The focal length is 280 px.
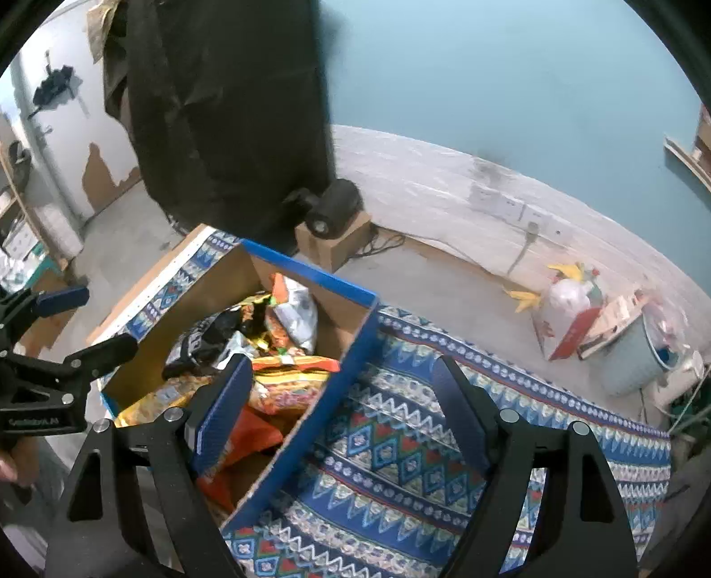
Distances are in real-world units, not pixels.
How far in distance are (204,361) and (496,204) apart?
2.680 ft

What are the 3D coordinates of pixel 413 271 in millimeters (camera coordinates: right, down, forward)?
(204, -60, 955)

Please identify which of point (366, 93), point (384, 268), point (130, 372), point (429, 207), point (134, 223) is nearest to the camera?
point (130, 372)

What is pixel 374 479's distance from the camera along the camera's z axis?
0.257 m

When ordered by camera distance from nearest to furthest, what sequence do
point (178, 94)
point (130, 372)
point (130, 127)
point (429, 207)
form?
point (130, 372) < point (178, 94) < point (130, 127) < point (429, 207)

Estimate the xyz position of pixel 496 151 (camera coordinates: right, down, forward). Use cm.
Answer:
(38.7, -37.1, 61.2)

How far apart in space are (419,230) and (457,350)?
0.689 m

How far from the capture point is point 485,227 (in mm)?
801

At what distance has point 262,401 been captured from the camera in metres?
0.242

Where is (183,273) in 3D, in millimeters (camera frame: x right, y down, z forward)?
(-351, -32, 486)

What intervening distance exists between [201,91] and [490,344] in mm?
1026

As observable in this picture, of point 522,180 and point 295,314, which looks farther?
point 522,180

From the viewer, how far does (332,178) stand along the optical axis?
38.51 inches

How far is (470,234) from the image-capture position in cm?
85.3

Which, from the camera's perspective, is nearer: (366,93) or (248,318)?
(248,318)

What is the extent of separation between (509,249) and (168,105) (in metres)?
1.036

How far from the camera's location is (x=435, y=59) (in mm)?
506

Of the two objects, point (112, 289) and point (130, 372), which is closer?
point (130, 372)

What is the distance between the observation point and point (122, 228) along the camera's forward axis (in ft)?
4.282

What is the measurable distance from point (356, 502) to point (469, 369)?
0.220m

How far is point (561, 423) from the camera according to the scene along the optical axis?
0.278 m

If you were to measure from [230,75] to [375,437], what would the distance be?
2.464ft

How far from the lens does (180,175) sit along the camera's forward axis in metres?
0.578
